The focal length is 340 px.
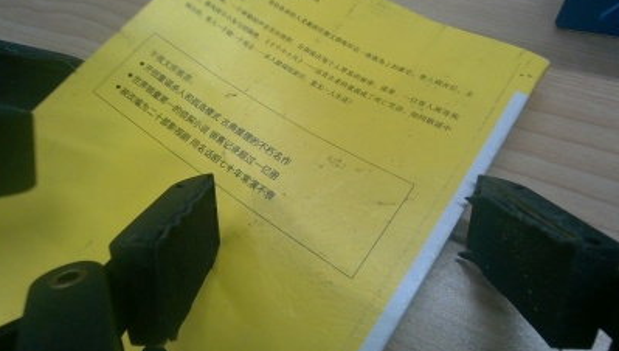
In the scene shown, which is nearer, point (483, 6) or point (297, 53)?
point (297, 53)

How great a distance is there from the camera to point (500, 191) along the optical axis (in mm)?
79

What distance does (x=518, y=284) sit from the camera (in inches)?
2.82

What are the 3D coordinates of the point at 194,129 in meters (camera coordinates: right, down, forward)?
(-0.042, -0.017, 0.123)

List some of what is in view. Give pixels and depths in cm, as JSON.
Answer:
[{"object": "yellow cover", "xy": [297, 145], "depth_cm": 11.6}]

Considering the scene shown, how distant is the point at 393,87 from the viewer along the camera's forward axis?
0.121 metres

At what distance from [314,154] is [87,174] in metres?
0.081

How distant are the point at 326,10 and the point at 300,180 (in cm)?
8.2

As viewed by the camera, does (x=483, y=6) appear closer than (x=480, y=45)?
No

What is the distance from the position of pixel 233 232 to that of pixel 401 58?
0.291 ft

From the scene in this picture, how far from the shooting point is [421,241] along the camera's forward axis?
91 millimetres

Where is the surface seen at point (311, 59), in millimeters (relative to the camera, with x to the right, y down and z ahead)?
(1, -46, 133)

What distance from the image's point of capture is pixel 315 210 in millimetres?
103

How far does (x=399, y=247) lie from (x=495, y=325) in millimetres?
33

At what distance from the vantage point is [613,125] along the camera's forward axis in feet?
0.373

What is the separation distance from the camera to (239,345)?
0.086m

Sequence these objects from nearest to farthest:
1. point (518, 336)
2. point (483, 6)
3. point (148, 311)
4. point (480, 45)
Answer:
point (148, 311) < point (518, 336) < point (480, 45) < point (483, 6)

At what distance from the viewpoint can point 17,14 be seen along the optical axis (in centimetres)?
26.5
